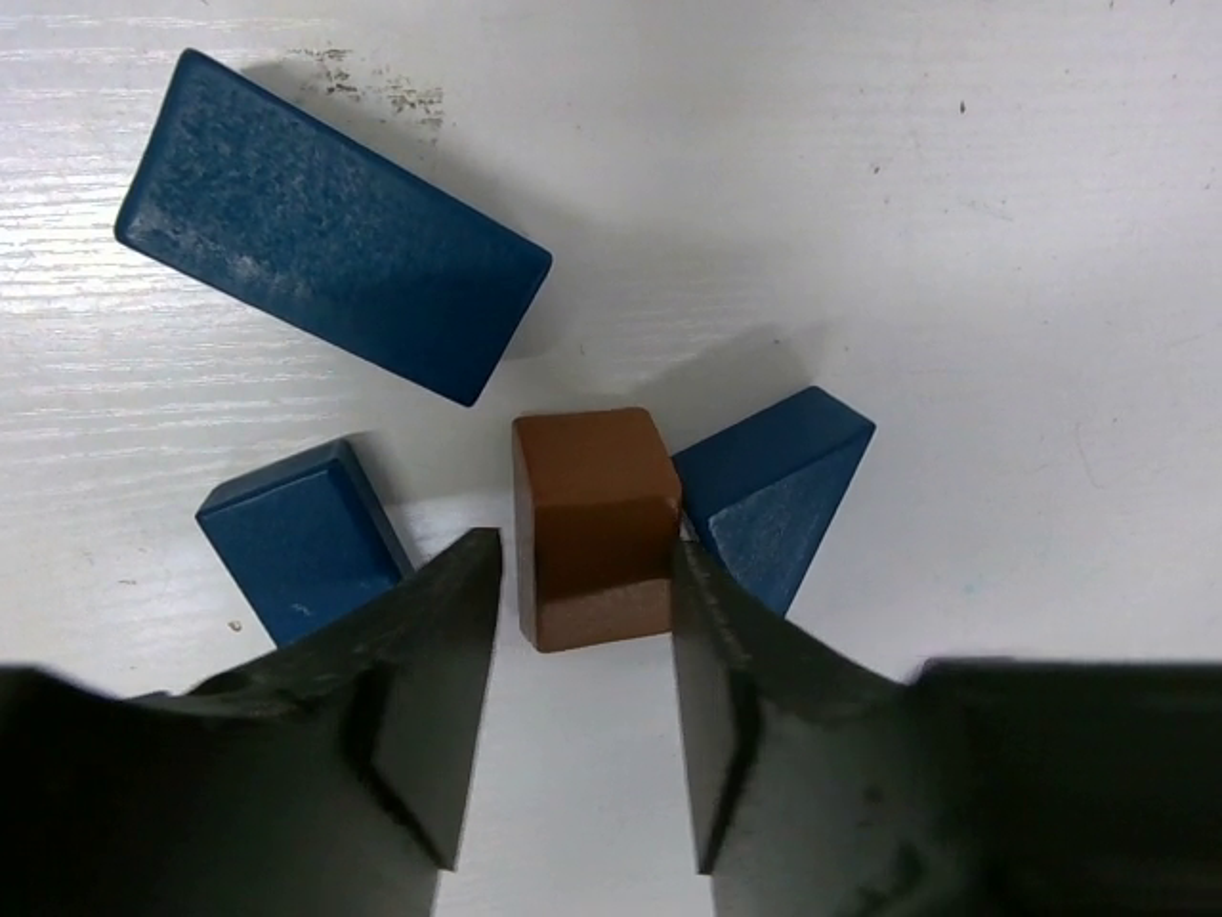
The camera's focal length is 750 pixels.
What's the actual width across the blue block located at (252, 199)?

Roughly 0.029 m.

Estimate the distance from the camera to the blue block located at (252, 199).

Roughly 0.110 m.

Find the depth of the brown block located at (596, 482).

Roughly 0.133 m.

